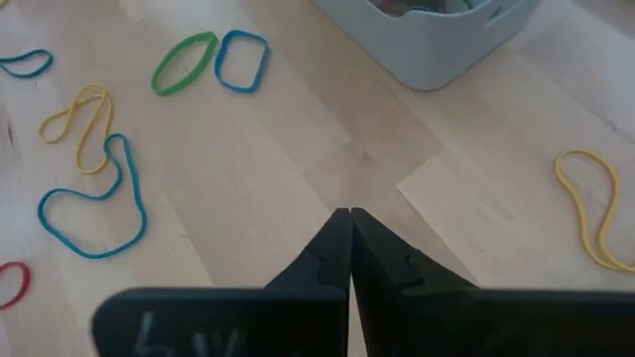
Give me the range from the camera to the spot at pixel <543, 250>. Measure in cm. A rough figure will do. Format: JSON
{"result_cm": 20}

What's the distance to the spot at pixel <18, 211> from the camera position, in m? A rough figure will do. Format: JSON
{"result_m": 0.26}

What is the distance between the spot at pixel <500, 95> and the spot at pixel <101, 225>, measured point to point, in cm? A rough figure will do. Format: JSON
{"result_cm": 32}

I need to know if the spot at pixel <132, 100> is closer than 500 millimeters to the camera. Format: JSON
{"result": true}

